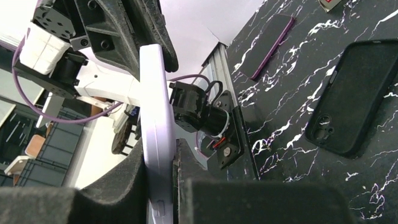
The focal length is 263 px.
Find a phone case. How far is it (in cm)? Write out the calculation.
Location: (357, 96)
Edges: (327, 150), (381, 40)
Apparent span = sqrt((381 - 327)**2 + (150 - 40)**2) = 123 px
Real span ~ 15.6 cm
Distance = focal length * real span / apparent span = 263 * 15.6 / 123 = 33.4 cm
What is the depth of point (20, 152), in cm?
264.6
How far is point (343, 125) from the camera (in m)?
0.331
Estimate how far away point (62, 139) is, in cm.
252.1
